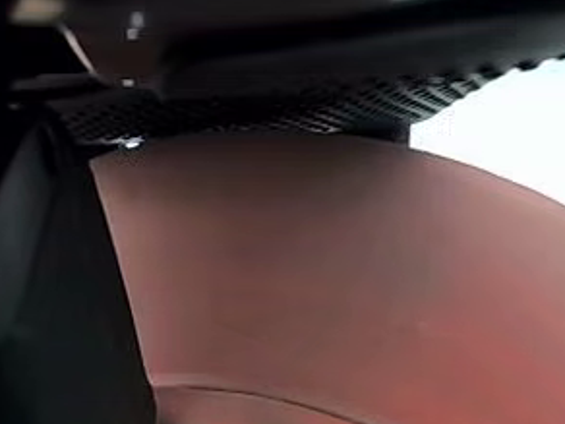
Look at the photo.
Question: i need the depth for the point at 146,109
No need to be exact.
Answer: 8 centimetres.

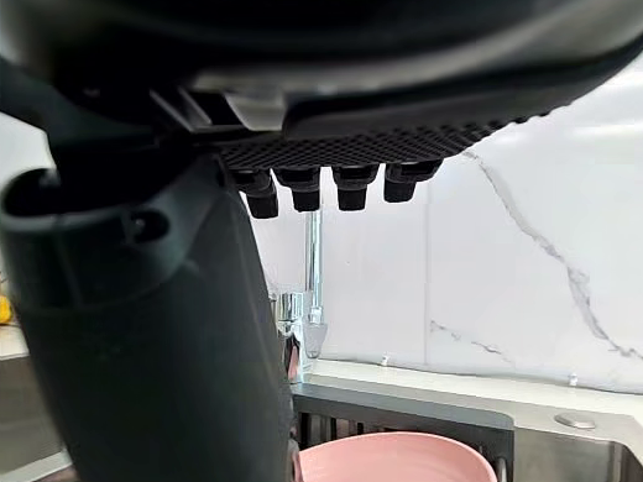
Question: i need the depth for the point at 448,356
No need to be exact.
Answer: 46 centimetres.

